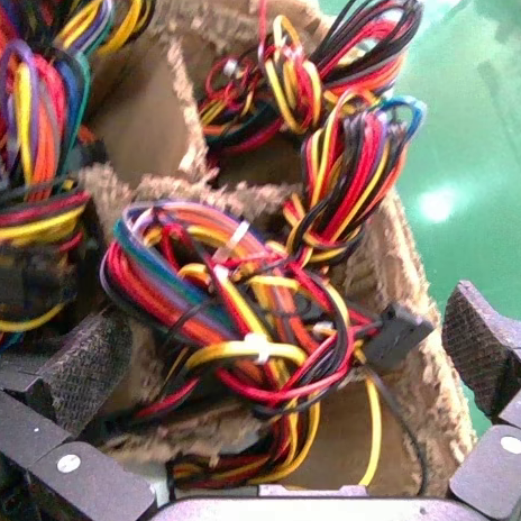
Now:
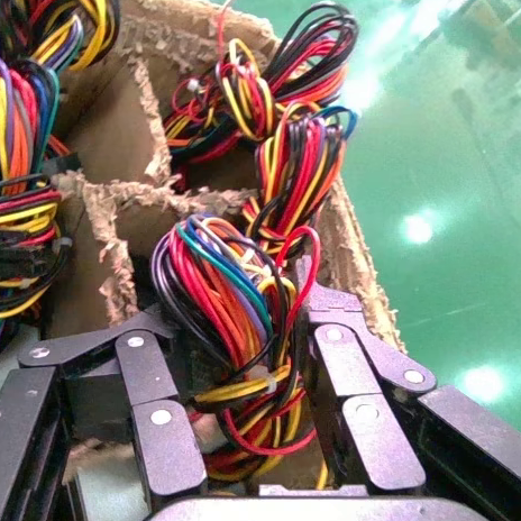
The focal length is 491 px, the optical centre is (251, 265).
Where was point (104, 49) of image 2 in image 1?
[138, 31]
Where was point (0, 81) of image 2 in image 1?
[23, 71]
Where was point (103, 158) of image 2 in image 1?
[132, 146]
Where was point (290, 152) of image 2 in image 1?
[343, 150]
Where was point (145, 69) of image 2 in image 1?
[178, 49]
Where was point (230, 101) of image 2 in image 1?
[274, 89]
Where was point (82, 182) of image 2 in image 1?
[111, 176]
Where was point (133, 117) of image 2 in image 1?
[164, 103]
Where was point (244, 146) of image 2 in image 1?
[283, 136]
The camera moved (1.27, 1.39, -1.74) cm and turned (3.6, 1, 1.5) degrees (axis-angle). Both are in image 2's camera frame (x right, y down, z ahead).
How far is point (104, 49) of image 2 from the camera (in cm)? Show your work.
In image 1: (138, 31)
Lens distortion: small
Without the rotation = (138, 31) rotated by (-3.6, -1, -1.5) degrees = (127, 70)
Disparity in x = 127 - 104 = 23 px
Pixels from centre = 127 - 251 = -124 px
Depth = (focal length * move right - pixels from centre * move ahead) / disparity = (491 * 1.27 - (-124) * (-1.74)) / 23 = (623.57 - 215.76) / 23 = 407.81 / 23 = 17.7 cm
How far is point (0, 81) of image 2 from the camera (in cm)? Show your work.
In image 1: (23, 71)
Lens distortion: small
Without the rotation = (23, 71) rotated by (-3.6, -1, -1.5) degrees = (13, 110)
Disparity in y = 110 - 81 = 29 px
Pixels from centre = 110 - 265 = -155 px
Depth = (focal length * move down - pixels from centre * move ahead) / disparity = (491 * 1.39 - (-155) * (-1.74)) / 29 = (682.49 - 269.7) / 29 = 412.79 / 29 = 14.2 cm
